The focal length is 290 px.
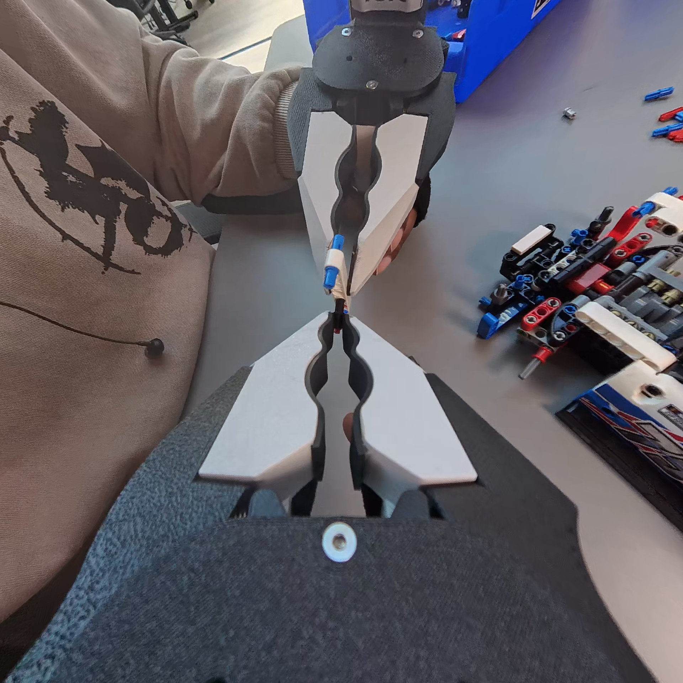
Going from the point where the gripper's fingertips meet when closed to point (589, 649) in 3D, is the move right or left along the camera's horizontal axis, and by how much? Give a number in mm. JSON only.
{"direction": "right", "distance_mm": 34}

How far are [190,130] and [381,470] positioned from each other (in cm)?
36.2

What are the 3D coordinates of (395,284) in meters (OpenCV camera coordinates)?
(0.044, -0.046, 0.231)

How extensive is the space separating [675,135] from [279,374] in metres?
0.332

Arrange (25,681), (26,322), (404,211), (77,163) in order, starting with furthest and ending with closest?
(77,163) > (26,322) > (404,211) > (25,681)

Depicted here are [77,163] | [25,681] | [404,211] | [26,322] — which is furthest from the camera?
[77,163]

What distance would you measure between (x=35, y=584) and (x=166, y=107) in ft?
1.282

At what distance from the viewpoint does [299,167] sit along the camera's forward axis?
153 mm

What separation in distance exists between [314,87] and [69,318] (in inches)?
8.35

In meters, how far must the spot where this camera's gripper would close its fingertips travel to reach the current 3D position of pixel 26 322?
0.190

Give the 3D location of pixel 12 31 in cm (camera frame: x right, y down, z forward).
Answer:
(-23.2, -21.8, 20.2)

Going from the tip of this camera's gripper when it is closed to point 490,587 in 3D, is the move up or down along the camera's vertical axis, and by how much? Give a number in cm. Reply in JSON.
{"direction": "down", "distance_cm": 5.3}

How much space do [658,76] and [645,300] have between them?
0.808 feet

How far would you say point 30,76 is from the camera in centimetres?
19.5

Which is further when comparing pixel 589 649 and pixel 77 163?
pixel 77 163

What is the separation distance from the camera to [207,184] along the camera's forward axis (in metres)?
0.318

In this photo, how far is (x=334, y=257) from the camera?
0.396 feet

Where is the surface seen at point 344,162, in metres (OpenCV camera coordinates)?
(0.001, -0.097, 0.155)

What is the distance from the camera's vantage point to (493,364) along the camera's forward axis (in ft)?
0.610

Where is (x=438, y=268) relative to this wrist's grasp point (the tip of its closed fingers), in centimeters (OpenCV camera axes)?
(7.6, -4.3, 7.3)

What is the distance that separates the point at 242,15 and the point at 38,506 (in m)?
3.913

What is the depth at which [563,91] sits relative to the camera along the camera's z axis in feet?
0.864

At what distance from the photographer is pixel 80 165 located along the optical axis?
21.4 centimetres

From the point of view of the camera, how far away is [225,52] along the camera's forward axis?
234.9 centimetres

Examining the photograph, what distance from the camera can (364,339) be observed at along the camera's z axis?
0.111 meters

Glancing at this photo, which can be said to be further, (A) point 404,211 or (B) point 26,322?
(B) point 26,322

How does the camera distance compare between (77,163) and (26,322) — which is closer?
(26,322)
